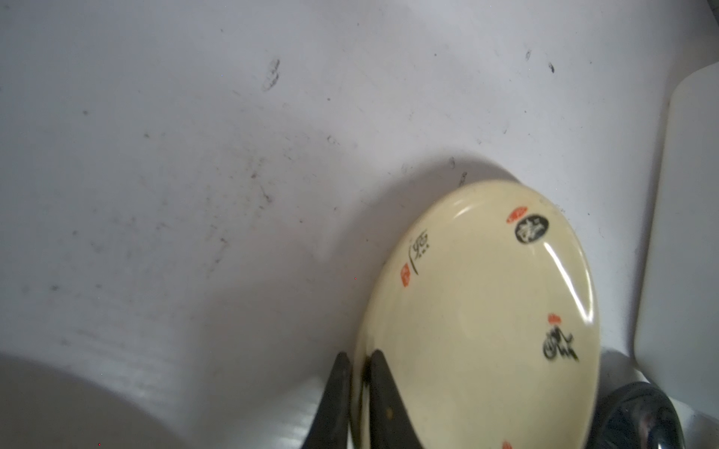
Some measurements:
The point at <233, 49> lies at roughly 3.4 inches from the camera.
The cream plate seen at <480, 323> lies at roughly 4.9 inches from the camera.
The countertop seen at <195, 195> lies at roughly 3.2 inches from the camera.
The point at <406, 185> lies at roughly 4.4 inches from the camera.
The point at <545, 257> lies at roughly 5.6 inches from the camera.
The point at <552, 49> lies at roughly 6.4 inches from the camera.
